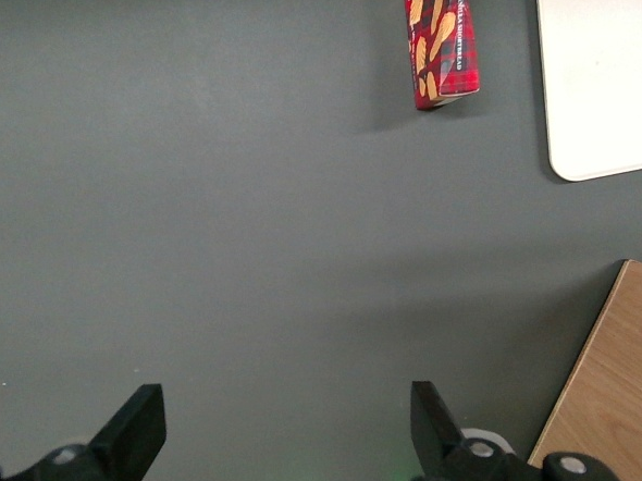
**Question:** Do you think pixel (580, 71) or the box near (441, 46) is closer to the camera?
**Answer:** the box near (441, 46)

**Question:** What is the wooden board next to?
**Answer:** The wooden board is next to the gripper's right jaw.

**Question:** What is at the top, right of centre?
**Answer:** A red plaid snack box

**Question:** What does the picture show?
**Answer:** A robot gripper's two black jaws over a grey surface, with a red plaid box, a pale rounded-corner panel and a wooden board around the edges.

